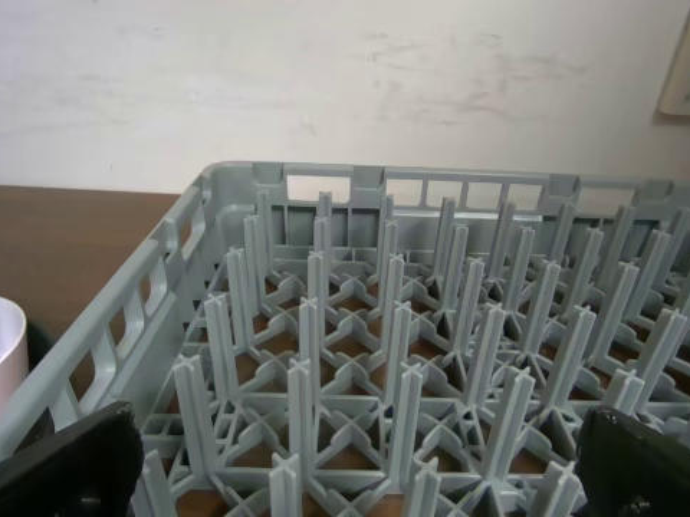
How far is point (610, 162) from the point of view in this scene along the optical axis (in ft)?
1.737

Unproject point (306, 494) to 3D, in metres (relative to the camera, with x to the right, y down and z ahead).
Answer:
(-0.021, 0.131, 0.258)

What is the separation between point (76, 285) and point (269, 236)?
0.617ft

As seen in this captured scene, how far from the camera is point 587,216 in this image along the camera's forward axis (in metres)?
0.411

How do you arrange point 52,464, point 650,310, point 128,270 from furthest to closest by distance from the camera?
point 650,310, point 128,270, point 52,464

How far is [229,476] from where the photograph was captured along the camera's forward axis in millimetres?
256

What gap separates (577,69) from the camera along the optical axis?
19.24 inches

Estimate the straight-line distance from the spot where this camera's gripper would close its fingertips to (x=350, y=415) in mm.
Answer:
223

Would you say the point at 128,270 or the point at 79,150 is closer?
the point at 128,270

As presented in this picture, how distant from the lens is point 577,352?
0.278 meters

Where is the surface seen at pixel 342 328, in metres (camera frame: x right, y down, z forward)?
(-0.001, 0.055, 0.369)

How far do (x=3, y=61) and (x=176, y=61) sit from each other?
207 mm

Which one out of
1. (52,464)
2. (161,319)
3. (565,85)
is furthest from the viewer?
(565,85)

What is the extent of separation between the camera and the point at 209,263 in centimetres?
41.2

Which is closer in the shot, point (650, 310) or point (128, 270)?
point (128, 270)

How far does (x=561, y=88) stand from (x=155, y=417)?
0.501 metres

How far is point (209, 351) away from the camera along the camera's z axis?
34.7 cm

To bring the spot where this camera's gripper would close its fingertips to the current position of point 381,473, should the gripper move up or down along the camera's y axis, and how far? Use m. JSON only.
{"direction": "down", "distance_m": 0.084}

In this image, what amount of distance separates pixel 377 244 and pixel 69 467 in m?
0.388

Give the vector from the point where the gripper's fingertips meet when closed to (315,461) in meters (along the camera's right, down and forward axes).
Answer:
(-0.019, 0.080, 0.168)

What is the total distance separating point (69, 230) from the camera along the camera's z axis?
1.766ft

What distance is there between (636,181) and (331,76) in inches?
13.72

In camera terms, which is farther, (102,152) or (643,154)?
(102,152)

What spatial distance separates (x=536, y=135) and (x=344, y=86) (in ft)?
0.771

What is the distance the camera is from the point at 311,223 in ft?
1.459

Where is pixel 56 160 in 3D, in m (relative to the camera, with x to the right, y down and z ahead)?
(-0.380, -0.130, 0.624)

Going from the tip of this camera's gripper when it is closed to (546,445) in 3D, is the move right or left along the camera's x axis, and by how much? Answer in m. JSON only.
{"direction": "right", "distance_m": 0.116}
